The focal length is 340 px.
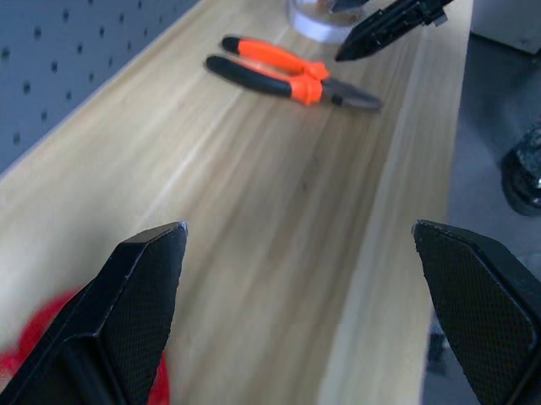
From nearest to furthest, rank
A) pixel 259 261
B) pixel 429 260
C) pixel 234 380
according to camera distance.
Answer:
pixel 429 260 → pixel 234 380 → pixel 259 261

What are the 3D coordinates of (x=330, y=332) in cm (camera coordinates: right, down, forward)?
(3.7, 7.8, 20.0)

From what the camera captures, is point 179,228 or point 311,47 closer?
point 179,228

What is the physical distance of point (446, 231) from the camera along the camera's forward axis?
87 millimetres

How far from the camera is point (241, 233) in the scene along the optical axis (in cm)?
22.5

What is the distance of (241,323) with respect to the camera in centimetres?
19.6

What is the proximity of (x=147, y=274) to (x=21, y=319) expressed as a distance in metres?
0.151

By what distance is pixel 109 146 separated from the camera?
24.2 centimetres

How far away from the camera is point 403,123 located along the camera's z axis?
30.4cm

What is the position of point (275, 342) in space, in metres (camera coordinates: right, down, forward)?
(0.004, 0.081, 0.194)

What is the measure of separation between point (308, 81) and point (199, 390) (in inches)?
9.26

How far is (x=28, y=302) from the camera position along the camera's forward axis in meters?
0.179

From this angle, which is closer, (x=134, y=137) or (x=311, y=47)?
(x=134, y=137)

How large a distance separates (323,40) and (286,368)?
313 mm

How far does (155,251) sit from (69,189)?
0.177 m

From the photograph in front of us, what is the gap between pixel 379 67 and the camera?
343 millimetres

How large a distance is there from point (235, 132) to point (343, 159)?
9.1 cm

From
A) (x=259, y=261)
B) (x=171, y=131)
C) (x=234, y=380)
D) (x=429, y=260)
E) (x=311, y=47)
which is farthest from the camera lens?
(x=311, y=47)

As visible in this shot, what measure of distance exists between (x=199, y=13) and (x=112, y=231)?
0.260 metres

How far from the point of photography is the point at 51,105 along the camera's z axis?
222mm

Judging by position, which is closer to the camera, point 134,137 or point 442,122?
point 134,137

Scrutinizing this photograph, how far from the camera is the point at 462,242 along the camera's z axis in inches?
3.06

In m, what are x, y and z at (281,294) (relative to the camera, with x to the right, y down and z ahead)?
(0.007, 0.057, 0.208)
